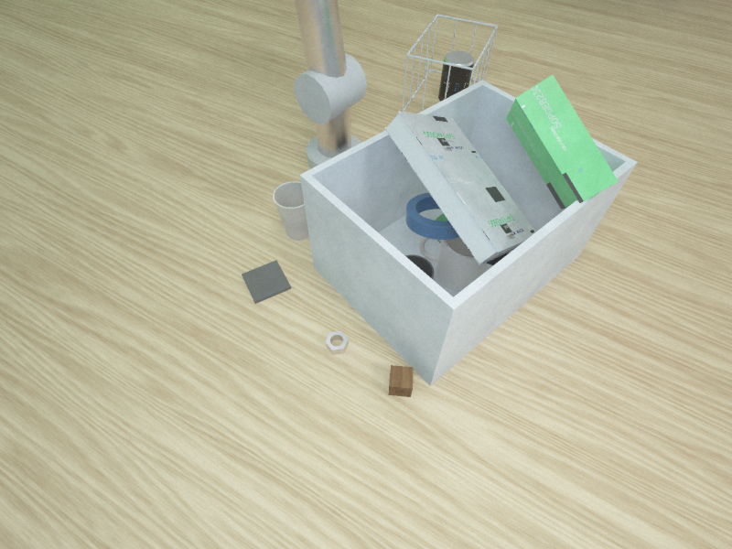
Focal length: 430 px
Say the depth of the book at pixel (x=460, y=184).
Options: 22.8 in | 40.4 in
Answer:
22.8 in
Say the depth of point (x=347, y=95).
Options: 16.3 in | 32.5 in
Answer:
32.5 in
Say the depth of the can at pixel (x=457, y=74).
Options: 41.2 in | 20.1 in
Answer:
41.2 in
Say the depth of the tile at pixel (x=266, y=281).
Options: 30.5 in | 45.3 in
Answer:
30.5 in
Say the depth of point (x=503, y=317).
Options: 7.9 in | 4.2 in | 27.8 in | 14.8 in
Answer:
27.8 in
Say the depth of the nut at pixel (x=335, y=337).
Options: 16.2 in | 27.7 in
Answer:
27.7 in
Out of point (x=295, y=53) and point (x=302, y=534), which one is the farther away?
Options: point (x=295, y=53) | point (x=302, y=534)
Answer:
point (x=295, y=53)
